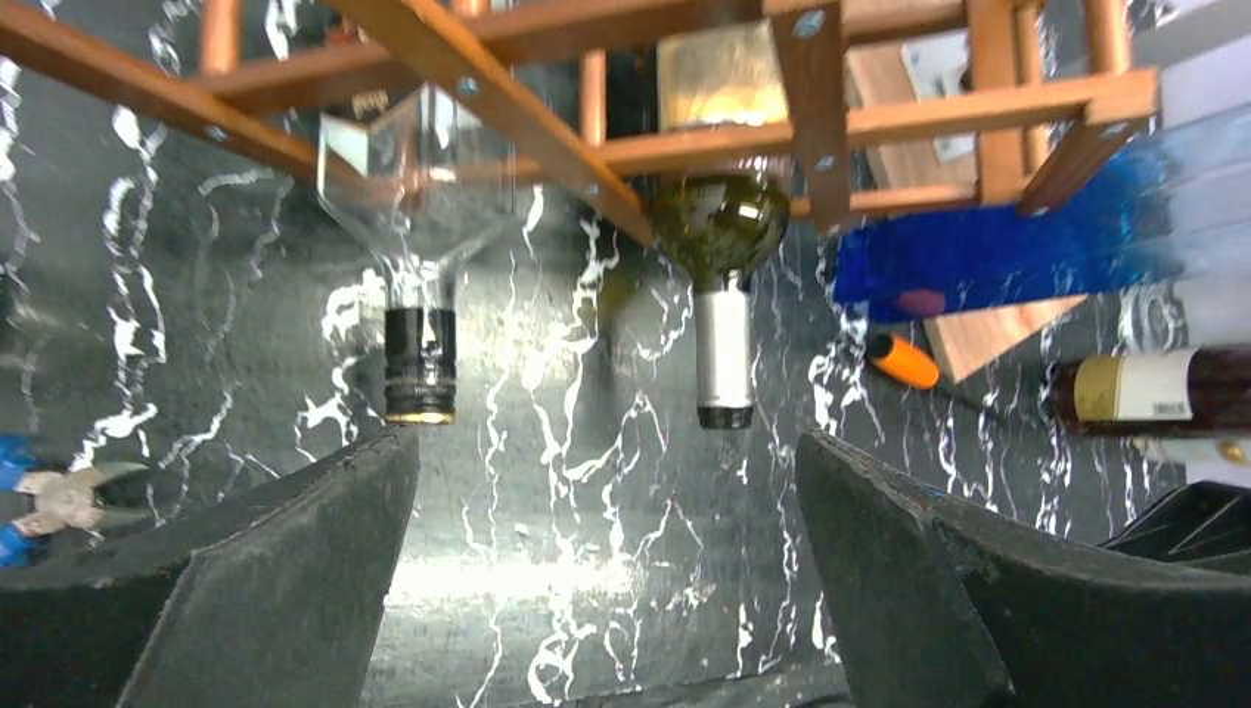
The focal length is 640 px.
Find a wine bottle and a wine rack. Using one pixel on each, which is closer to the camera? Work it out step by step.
Wine bottle: at (1175, 394), depth ≈ 50.0 cm
Wine rack: at (458, 44), depth ≈ 17.8 cm
Depths: 17.8 < 50.0
Closer: wine rack
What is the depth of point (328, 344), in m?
0.322
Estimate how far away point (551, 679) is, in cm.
35.7
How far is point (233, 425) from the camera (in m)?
0.300
